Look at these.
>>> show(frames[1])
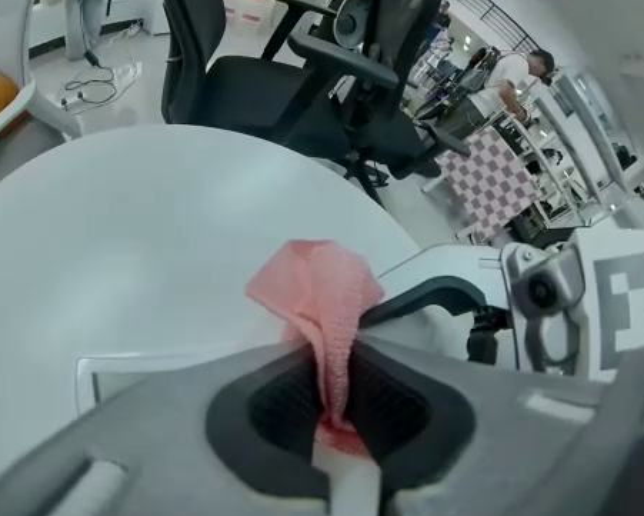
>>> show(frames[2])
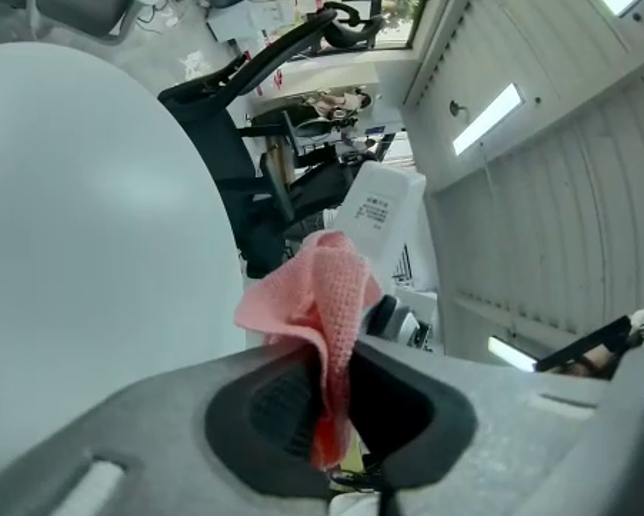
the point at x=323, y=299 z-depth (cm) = 9.8
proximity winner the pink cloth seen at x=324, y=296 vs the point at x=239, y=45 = pink cloth seen at x=324, y=296
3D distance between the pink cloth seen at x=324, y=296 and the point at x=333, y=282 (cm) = 0.8
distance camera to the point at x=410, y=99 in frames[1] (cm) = 223.3
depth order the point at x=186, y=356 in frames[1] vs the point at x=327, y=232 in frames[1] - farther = point at x=327, y=232 in frames[1]
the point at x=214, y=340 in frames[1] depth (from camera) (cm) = 12.4
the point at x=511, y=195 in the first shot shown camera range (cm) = 126.0
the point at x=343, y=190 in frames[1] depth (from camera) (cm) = 21.8
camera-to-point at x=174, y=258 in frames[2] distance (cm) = 24.8
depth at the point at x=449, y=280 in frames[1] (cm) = 11.3
